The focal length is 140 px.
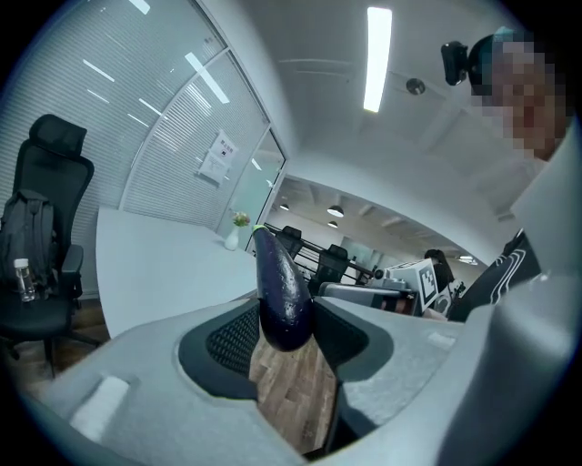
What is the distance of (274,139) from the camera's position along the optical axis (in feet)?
6.619

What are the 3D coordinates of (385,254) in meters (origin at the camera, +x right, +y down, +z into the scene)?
(3.476, 0.835, 4.399)

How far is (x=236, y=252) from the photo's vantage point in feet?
3.531

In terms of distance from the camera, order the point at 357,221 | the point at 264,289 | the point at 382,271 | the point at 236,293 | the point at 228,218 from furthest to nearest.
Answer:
1. the point at 357,221
2. the point at 228,218
3. the point at 236,293
4. the point at 382,271
5. the point at 264,289

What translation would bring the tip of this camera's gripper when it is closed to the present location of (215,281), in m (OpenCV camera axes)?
(-0.337, 0.170, 0.439)

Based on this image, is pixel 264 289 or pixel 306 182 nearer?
pixel 264 289

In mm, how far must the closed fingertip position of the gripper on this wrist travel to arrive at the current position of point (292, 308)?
22

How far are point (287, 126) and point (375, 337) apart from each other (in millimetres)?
2726

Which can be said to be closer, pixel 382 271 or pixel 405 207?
pixel 382 271

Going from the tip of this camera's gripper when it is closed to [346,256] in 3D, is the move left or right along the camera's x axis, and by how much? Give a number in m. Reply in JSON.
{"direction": "right", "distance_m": 0.912}

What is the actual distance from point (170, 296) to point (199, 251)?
465mm

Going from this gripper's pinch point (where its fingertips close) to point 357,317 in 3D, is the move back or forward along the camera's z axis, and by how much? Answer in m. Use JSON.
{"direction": "back", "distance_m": 0.047}

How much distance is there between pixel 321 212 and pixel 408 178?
3.083 m

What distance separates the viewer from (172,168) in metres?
0.872

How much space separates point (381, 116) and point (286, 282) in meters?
3.341

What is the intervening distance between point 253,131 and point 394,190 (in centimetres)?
256.2

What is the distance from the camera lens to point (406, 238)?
4.266 meters

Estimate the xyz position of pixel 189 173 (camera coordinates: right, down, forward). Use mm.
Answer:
(-917, -533, 1038)

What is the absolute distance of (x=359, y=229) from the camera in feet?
15.487

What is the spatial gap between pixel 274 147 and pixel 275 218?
328.7 centimetres

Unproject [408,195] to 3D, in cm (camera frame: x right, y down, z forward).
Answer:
(224.1, -68.7, 207.1)

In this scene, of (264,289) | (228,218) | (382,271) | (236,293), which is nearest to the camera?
(264,289)

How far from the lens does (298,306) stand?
0.299 feet

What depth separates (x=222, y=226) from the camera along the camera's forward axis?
1.714 m

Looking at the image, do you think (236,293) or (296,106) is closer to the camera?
(236,293)

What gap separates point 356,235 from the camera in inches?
186.48

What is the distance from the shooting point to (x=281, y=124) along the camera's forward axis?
1.873m
